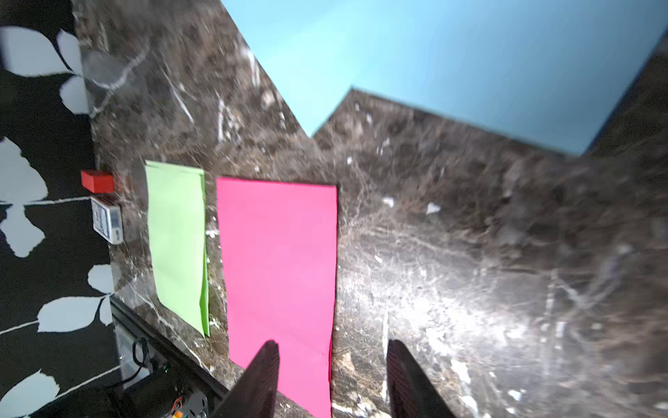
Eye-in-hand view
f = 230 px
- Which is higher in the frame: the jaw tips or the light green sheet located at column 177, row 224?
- In the frame, the light green sheet located at column 177, row 224 appears higher than the jaw tips.
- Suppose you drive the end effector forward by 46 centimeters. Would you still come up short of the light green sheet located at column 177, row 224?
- No
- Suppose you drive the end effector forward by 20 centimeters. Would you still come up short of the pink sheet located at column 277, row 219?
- No
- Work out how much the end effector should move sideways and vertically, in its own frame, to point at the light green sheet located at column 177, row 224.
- Move the gripper 8.3 inches left and 2.5 inches down.
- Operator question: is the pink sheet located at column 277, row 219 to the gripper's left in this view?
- Yes
